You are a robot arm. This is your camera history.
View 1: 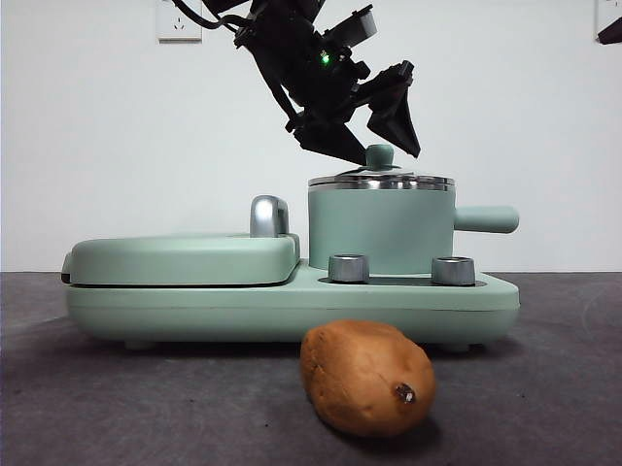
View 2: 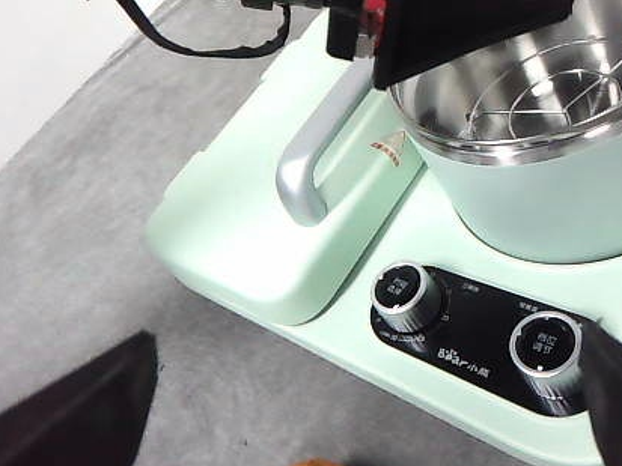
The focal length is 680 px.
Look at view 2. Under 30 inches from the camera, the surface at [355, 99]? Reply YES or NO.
YES
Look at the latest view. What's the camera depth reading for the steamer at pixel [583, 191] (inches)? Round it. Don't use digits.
eleven inches
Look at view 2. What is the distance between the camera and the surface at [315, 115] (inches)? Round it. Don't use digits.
sixteen inches
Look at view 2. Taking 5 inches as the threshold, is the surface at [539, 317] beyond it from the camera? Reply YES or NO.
YES
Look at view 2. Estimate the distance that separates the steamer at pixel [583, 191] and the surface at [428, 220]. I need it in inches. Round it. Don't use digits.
five inches
